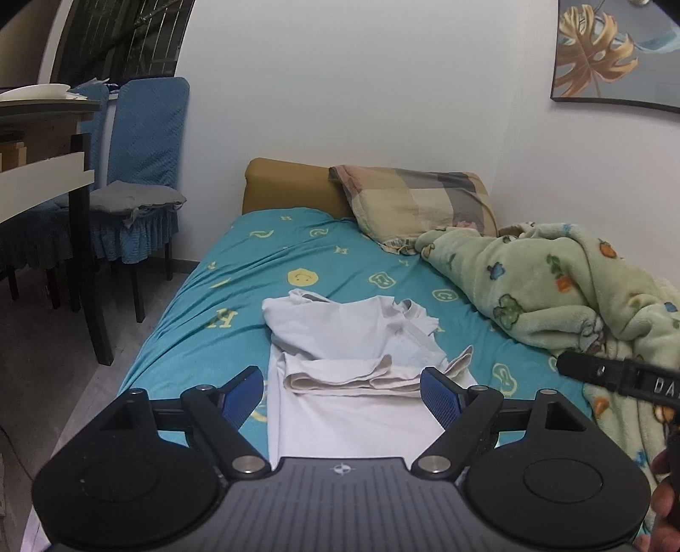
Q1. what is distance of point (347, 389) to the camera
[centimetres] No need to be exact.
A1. 37 cm

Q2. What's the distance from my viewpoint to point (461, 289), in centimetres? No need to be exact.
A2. 79 cm

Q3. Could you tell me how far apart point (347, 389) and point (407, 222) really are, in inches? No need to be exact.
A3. 32 in

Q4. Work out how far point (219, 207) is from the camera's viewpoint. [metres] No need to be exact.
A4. 1.28 m

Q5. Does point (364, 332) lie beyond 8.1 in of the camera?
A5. Yep

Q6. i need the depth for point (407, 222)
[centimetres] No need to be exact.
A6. 106 cm

